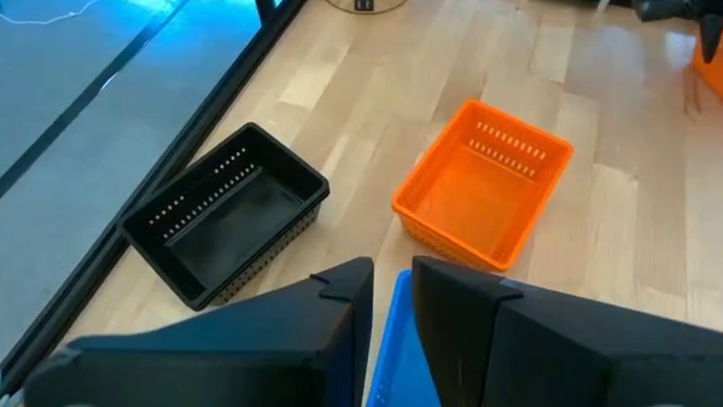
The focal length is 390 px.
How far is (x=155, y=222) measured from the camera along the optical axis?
14.28 inches

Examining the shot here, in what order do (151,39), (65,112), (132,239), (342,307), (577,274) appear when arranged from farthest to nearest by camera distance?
1. (151,39)
2. (65,112)
3. (577,274)
4. (132,239)
5. (342,307)

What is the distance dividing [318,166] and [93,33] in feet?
7.346

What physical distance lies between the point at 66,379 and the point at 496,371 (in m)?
0.054

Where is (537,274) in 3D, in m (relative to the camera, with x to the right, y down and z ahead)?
(0.168, 0.068, 0.372)

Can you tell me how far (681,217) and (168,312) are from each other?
0.521 m

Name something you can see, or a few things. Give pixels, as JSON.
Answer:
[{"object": "blue basket", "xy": [390, 352]}]

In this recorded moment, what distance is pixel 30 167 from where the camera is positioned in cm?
155.4

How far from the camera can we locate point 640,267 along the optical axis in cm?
37.6

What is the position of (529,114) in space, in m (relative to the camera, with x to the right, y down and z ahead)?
(0.206, -0.110, 0.484)

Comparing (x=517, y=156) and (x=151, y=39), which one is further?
(x=151, y=39)

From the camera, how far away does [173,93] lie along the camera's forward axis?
177.7 centimetres

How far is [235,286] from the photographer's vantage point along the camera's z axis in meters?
0.344

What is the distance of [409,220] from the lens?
0.354 m

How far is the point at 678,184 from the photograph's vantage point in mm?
428

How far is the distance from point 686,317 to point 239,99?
1.731 ft

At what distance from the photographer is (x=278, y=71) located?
0.527 meters

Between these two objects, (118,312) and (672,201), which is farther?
(672,201)
